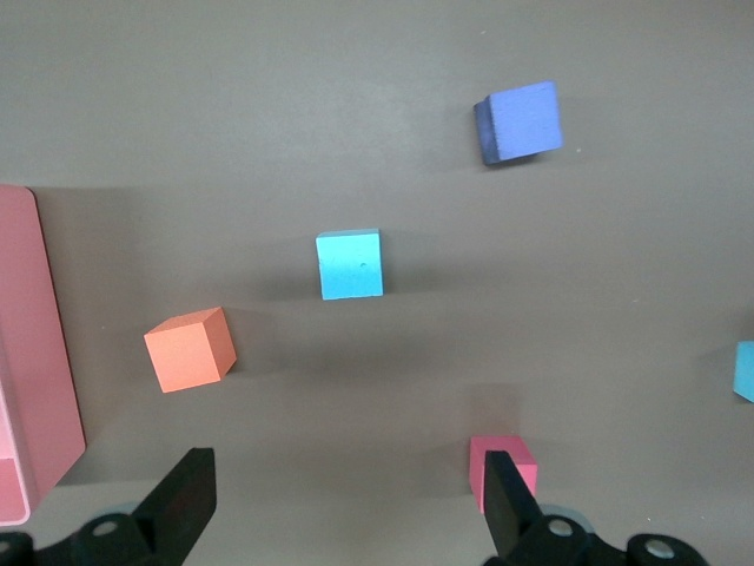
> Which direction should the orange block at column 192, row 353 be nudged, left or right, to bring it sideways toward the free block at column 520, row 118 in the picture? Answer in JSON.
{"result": "right"}
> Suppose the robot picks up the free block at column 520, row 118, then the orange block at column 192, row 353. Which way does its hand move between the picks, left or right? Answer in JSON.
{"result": "left"}
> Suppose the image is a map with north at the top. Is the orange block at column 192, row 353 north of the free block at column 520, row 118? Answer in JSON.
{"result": "no"}
